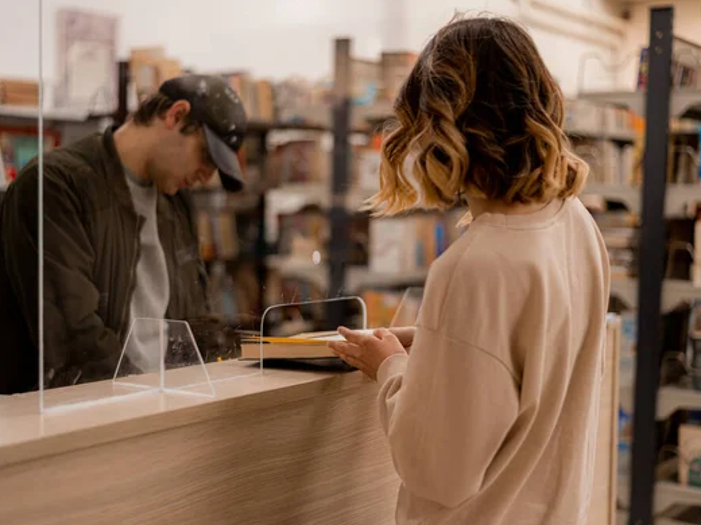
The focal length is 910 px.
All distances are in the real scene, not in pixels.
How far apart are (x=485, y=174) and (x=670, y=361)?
3117 millimetres

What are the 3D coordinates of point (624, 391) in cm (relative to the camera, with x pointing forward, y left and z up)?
(404, -121, -57)

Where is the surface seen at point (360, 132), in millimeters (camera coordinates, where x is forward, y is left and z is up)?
(4394, -48, 625)

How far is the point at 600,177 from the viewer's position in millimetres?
4914

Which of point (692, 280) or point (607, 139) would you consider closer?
point (692, 280)

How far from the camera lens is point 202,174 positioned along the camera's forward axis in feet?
7.09

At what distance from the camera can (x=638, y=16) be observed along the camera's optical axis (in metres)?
8.94

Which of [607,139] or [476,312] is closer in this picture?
[476,312]

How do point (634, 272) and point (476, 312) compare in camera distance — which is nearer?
point (476, 312)

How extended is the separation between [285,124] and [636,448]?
2.05 meters

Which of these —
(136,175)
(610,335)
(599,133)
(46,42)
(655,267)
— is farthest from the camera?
(599,133)

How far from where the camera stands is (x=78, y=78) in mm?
2356

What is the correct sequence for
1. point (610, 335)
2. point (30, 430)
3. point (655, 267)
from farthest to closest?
point (655, 267) → point (610, 335) → point (30, 430)

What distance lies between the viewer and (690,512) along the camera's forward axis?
412 centimetres

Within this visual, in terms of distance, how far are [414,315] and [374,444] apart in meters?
0.36

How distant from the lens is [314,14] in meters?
3.09

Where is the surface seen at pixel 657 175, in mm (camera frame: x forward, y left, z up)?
(3880, -1294, 367)

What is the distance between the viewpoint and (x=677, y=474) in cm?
404

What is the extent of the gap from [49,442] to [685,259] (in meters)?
3.46

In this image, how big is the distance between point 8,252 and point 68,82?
1.89ft

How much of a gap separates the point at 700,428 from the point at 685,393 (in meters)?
0.17

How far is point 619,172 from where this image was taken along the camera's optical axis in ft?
17.9

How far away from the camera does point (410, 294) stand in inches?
80.0
